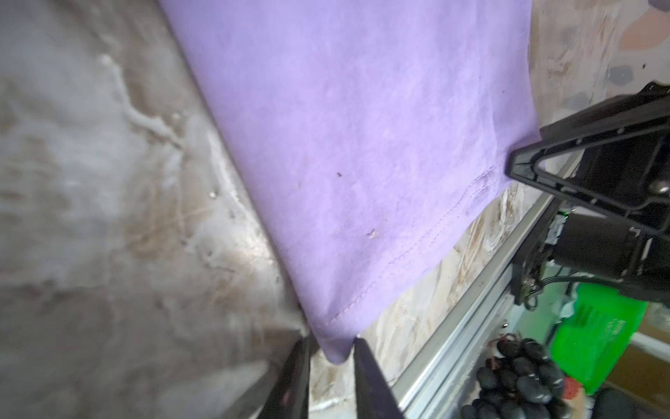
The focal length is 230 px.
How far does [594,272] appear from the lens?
0.850 feet

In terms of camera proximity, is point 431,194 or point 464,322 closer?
point 431,194

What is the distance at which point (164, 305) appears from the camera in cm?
6.2

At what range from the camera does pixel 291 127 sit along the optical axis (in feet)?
0.213

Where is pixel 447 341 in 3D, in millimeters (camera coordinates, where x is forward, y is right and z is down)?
(185, 92, 91)

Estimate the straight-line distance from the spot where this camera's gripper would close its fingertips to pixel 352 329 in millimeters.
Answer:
13

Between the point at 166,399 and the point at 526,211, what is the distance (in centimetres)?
31.6

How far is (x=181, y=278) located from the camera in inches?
2.50

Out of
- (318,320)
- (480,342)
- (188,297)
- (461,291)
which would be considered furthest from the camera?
(480,342)

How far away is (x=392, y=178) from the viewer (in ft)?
0.296

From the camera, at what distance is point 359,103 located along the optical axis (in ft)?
0.247

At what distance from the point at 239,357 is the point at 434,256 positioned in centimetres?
10.4

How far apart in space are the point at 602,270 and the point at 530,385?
14.8cm

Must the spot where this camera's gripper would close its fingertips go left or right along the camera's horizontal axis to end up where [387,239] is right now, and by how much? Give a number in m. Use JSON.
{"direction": "right", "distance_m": 0.024}

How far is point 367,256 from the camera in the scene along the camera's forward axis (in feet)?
0.299

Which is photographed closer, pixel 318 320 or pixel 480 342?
pixel 318 320

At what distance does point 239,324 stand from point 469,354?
239mm

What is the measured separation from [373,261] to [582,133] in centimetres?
13.3

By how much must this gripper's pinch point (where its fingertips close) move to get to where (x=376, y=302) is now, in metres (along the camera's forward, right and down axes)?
(0.007, 0.020, -0.017)

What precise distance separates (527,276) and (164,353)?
0.329 meters

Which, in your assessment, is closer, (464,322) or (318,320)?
(318,320)

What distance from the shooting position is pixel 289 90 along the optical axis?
2.46 inches

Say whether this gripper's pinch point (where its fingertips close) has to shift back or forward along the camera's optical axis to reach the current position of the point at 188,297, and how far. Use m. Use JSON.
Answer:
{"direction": "back", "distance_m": 0.029}

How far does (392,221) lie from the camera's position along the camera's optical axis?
9.5 cm

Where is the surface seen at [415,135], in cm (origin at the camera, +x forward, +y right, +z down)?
(9.3, 3.3, -3.0)

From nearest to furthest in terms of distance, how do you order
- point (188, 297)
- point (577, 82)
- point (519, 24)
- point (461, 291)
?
point (188, 297)
point (519, 24)
point (461, 291)
point (577, 82)

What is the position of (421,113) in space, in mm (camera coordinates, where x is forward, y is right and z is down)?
(92, 35, -38)
